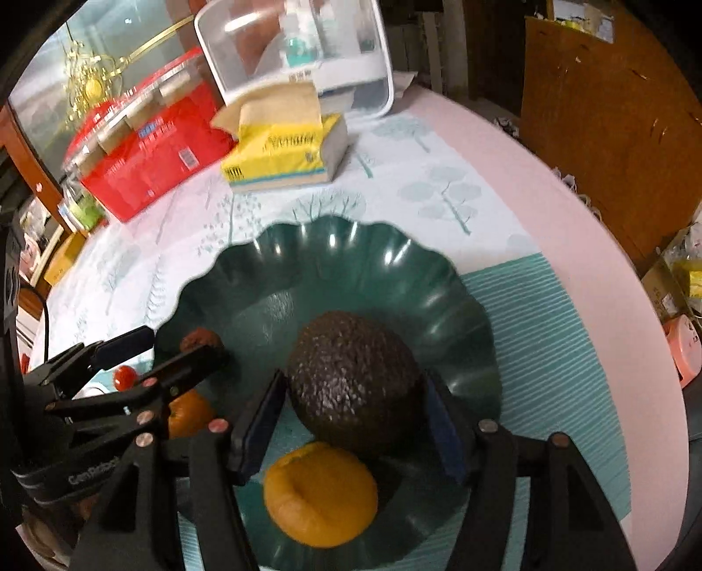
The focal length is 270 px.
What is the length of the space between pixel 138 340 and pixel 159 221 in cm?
27.4

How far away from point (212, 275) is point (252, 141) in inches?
6.44

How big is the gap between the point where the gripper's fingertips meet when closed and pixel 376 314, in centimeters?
5.2

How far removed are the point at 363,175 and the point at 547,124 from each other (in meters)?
1.757

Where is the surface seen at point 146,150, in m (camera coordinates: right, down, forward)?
(-0.336, -0.246, 0.286)

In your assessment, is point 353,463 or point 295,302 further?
point 295,302

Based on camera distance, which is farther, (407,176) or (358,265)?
(407,176)

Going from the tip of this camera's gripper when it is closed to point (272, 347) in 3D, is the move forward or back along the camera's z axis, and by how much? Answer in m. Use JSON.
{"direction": "forward", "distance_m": 0.044}

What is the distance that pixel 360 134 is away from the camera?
1.045ft

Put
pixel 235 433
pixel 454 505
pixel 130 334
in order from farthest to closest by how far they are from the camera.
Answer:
pixel 130 334 → pixel 454 505 → pixel 235 433

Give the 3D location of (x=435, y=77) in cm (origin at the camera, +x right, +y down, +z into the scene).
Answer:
(88.3, -239.5, 201.6)

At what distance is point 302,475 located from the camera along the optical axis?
0.088 m

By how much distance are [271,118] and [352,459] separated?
12.27 inches

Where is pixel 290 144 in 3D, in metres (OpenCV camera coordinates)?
(-0.063, -0.159, 0.234)

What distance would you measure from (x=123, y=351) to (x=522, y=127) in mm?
2233

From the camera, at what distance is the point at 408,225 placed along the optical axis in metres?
0.213

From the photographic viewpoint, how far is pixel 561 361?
133mm

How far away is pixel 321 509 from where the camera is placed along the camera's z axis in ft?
0.259

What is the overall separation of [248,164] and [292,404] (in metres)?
0.259

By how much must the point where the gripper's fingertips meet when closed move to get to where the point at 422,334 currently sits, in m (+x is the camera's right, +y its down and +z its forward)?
(0.040, -0.017, 0.025)

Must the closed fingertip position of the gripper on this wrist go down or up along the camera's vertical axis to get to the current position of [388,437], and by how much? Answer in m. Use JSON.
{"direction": "down", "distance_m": 0.017}

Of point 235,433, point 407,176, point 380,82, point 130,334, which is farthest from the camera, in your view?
point 380,82

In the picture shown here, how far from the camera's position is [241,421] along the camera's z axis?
75 mm

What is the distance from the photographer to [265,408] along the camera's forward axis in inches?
3.37

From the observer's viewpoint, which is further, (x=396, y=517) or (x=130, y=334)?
(x=130, y=334)

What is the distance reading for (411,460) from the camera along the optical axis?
11.9 centimetres

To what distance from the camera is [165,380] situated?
0.318 ft
